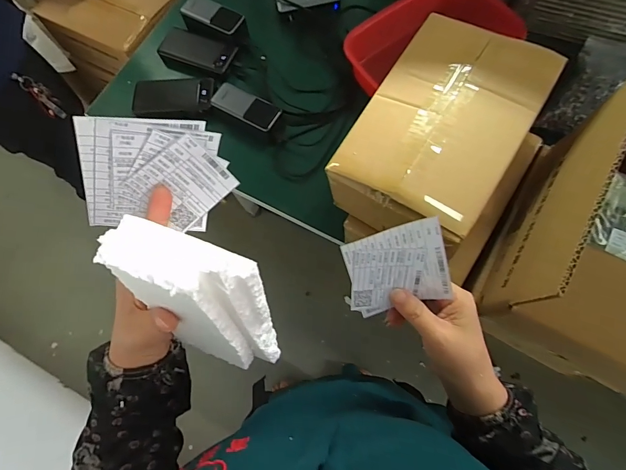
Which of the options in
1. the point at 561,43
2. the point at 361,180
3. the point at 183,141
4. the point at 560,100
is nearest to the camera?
the point at 183,141

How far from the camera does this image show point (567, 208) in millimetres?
337

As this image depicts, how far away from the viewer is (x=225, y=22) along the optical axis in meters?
0.729

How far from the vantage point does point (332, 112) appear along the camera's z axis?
0.699 meters

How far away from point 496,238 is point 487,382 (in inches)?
9.83

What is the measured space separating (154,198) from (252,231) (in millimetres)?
1193

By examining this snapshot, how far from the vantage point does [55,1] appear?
90.8cm

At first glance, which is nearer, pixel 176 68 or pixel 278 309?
pixel 176 68

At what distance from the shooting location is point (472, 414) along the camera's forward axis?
316mm

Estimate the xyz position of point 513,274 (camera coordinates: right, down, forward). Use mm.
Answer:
(211, 41, 381)

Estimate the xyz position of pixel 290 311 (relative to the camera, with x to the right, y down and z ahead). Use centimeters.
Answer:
(-8.6, 29.5, 140.1)

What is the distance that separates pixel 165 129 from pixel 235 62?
0.559 meters

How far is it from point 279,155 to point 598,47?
0.635 m

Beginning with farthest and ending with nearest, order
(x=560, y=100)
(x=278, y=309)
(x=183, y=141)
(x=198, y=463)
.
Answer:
(x=278, y=309) → (x=560, y=100) → (x=198, y=463) → (x=183, y=141)

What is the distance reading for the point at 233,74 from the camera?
73.2 cm

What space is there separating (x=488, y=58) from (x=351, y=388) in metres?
0.428

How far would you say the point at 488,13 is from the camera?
67.6 cm

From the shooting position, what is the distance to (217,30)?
0.737m

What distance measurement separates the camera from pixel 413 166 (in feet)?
1.272

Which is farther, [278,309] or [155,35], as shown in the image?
[278,309]

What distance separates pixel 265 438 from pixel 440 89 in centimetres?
40.6

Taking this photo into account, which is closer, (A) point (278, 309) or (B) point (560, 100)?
(B) point (560, 100)

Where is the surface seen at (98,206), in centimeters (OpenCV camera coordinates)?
(-15.2, -2.0, 25.7)
